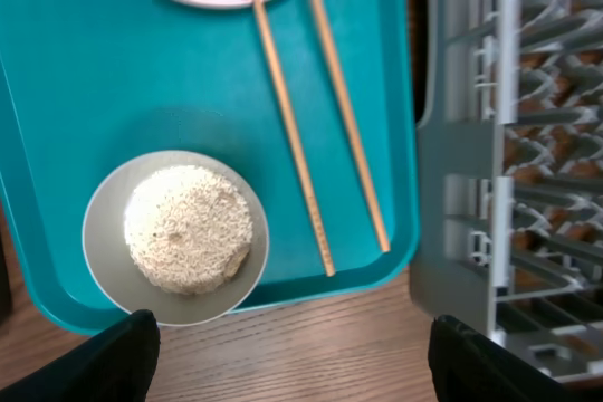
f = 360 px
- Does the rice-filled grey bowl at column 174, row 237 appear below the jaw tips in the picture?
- no
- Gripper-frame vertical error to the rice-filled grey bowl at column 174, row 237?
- down by 0.068 m
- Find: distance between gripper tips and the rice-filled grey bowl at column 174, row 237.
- about 0.193 m
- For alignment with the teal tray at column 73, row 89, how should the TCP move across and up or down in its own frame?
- left by 0.159 m; up by 0.031 m
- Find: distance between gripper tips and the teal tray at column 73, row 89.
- about 0.253 m
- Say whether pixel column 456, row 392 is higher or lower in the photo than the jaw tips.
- lower
